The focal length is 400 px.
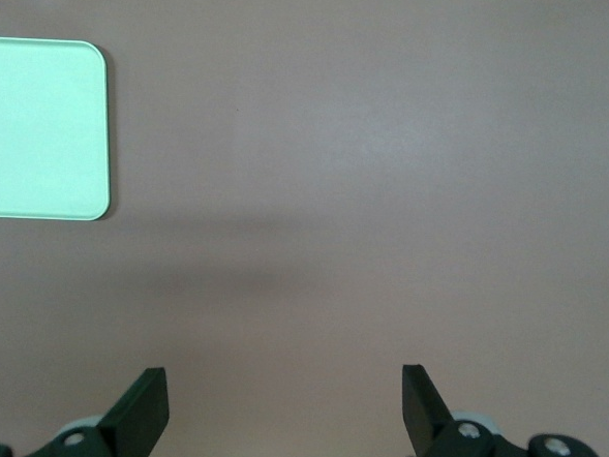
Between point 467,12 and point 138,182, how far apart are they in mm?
558

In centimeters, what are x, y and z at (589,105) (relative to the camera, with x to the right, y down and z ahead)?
(43.2, -18.6, 59.2)

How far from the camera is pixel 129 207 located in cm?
63.0

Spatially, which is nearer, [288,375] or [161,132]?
[161,132]

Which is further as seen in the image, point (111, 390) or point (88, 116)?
point (111, 390)

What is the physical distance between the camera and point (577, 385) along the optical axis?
0.658 meters

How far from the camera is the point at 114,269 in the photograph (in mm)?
645

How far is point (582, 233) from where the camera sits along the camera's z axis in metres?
0.620

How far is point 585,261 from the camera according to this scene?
627 millimetres

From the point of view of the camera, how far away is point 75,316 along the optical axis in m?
0.658

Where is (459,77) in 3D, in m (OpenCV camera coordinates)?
(0.232, -0.227, 0.590)

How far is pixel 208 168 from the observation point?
61.8 centimetres

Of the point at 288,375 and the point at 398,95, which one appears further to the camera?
the point at 288,375

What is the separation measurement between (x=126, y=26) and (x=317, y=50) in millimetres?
285

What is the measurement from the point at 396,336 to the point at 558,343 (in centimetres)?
26.9

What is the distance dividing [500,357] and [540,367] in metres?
0.070

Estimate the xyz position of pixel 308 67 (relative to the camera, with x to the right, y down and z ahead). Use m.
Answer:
(0.006, -0.240, 0.593)

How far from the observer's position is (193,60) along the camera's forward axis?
595 millimetres

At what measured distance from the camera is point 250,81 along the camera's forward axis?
59.8 centimetres

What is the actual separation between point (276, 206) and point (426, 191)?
234 mm

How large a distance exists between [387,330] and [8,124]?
0.670 metres
